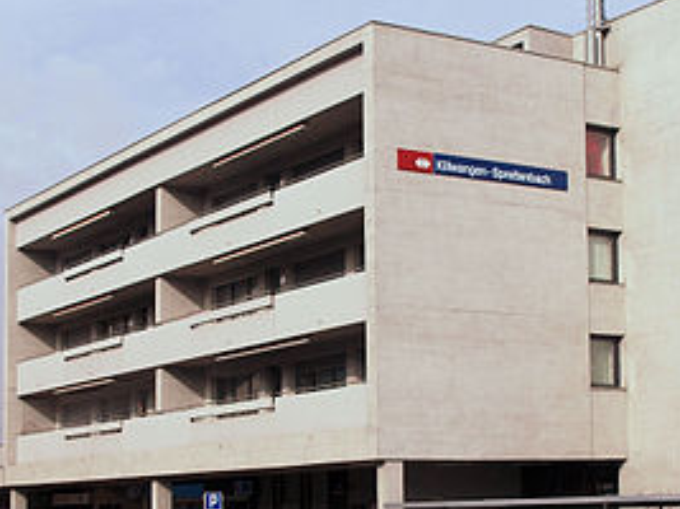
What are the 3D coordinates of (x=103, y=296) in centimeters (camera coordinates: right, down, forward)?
(-852, 151, 5512)

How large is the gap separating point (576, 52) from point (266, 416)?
45.2 feet

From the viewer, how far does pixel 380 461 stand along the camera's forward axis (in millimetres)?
38124

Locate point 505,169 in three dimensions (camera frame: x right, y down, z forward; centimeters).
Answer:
(436, -225, 4048)

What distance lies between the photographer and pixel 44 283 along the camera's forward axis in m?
61.0

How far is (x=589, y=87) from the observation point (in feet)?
139

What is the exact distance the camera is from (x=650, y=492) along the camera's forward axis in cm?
4074

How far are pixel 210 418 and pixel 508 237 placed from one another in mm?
11400

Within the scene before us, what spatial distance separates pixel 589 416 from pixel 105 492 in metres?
25.4

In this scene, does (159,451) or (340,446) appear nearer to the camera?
(340,446)

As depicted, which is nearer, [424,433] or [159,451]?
[424,433]

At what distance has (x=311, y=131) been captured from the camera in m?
43.4

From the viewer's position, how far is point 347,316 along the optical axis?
39586 mm

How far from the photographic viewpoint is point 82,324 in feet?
206

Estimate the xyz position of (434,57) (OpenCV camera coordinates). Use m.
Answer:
(2.44, -5.11, 39.59)

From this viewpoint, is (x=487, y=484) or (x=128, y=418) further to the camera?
(x=128, y=418)

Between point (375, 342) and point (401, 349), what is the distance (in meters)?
0.75

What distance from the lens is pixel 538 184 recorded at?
4110 centimetres

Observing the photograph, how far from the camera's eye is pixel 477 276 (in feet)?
131

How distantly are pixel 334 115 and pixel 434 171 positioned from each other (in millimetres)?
3959

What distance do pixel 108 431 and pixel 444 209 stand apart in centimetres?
1907
